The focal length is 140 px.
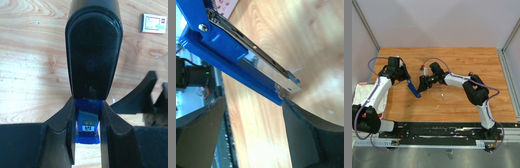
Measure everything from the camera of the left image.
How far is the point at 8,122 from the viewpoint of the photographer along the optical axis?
0.27 m

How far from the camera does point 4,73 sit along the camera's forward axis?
250 millimetres

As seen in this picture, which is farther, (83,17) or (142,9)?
(142,9)

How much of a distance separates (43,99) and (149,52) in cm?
27.7

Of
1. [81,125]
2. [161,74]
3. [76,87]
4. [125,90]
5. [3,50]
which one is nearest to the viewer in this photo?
[76,87]

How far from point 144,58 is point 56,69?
0.715ft

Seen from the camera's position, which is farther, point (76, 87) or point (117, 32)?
point (76, 87)

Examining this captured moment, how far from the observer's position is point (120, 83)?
32.8cm

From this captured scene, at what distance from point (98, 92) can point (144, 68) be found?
0.28 metres

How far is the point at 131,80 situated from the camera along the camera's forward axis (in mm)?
336

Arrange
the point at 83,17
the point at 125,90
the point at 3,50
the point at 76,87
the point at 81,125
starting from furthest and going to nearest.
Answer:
the point at 125,90 > the point at 3,50 > the point at 81,125 > the point at 76,87 > the point at 83,17

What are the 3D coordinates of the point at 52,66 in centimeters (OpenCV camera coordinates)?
(-6.1, -3.5, 27.2)

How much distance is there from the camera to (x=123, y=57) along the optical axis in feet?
1.03

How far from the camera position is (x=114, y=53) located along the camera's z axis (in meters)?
0.08

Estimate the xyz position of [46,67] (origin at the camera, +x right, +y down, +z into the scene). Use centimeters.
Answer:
(-7.2, -3.2, 26.9)

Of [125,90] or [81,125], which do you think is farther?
[125,90]

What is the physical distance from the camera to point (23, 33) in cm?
24.5

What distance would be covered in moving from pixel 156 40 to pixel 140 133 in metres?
0.36

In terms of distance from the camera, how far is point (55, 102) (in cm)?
29.0

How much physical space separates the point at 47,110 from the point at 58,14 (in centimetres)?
19.0

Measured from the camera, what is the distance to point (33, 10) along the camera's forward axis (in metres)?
0.24

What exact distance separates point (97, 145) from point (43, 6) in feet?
1.08

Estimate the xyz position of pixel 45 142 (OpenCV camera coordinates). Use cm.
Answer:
(-1.0, 1.6, 3.7)
